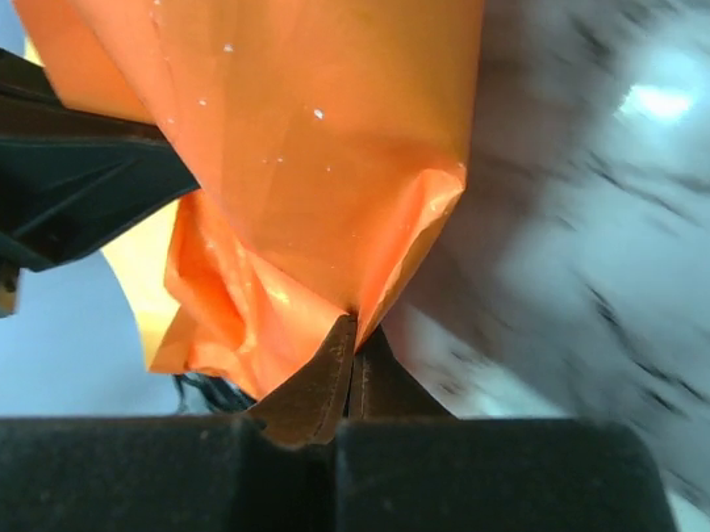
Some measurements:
Prompt: I'm checking: the paper at (313, 114) further than 20 centimeters from the camera? Reply YES or NO.
Response: NO

Prompt: I'm checking: the spot at pixel (16, 89) further than 7 centimeters from the camera? Reply YES or NO.
Response: YES

Prompt: I'm checking: the spot at pixel (613, 322) further than 20 centimeters from the camera? Reply YES or NO.
Response: NO

Prompt: I'm checking: the spot at pixel (683, 91) further than 4 centimeters from the camera? Reply YES or NO.
Response: YES

Prompt: I'm checking: the spot at pixel (192, 177) further than 30 centimeters from the camera? Reply YES or NO.
Response: NO

Prompt: I'm checking: the spot at pixel (424, 309) further than 35 centimeters from the camera? Reply YES or NO.
Response: NO

Prompt: the spot at pixel (238, 142) further than 4 centimeters from cam
Reply YES or NO.
Response: YES

Prompt: What's the depth to the spot at pixel (295, 422)?
Response: roughly 8 centimeters

